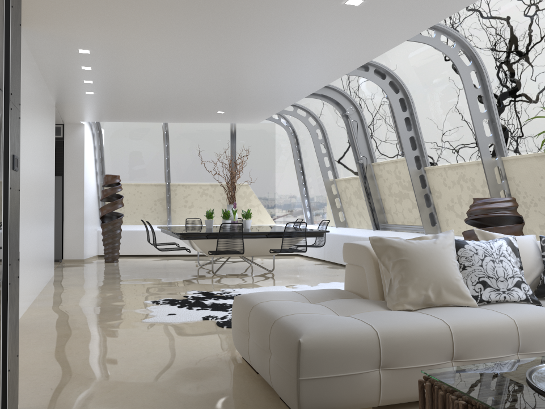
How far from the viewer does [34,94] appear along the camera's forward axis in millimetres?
6068

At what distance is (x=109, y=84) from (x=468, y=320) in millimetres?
6016

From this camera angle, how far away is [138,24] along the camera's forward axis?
4.86 metres

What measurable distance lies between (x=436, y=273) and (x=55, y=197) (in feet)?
30.3

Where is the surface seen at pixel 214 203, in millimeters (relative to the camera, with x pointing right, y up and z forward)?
(-1406, 34, 12098)

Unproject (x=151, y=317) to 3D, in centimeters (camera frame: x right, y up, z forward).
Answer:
(-124, -116, 514)

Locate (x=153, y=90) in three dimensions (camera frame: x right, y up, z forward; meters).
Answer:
(-1.80, 1.72, 7.59)

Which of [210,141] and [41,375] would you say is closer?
[41,375]

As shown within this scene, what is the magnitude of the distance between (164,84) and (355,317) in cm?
531

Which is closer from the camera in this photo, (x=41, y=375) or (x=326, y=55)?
(x=41, y=375)

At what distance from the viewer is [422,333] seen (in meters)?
2.75

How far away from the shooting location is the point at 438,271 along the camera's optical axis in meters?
3.23

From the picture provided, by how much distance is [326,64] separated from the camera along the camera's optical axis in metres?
6.23

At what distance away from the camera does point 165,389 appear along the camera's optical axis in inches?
122

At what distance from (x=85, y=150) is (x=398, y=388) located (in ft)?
31.1

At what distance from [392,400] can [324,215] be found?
9066mm

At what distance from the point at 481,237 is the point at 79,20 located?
4066mm

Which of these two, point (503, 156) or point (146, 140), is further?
point (146, 140)

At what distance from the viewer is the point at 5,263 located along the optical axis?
2.18m

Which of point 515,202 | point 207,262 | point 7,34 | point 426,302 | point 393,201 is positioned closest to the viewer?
point 7,34

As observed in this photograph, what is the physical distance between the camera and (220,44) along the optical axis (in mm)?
5471

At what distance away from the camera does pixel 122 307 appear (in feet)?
18.7

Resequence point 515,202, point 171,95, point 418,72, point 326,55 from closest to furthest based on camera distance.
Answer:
point 515,202 < point 326,55 < point 418,72 < point 171,95
